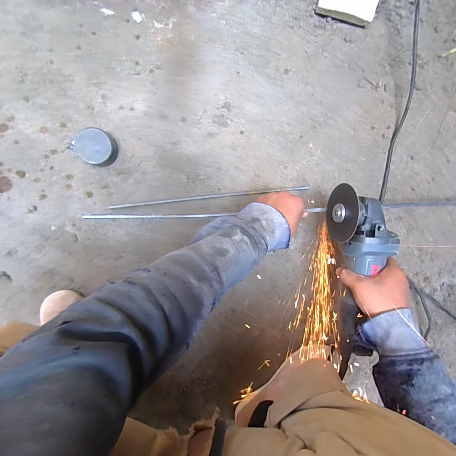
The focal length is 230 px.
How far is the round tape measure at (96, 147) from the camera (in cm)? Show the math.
Opposite edges: (79, 132), (113, 162)
True size ≈ 8.6 cm
Apparent size = √((113 - 79)² + (162 - 132)²) = 45 px
Depth = focal length · true size / apparent size = 230 · 8.6 / 45 = 44.0 cm
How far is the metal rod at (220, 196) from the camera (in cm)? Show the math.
Opposite edges: (108, 206), (309, 186)
True size ≈ 41.1 cm
Apparent size = √((309 - 108)² + (206 - 186)²) = 202 px
Depth = focal length · true size / apparent size = 230 · 41.1 / 202 = 46.8 cm
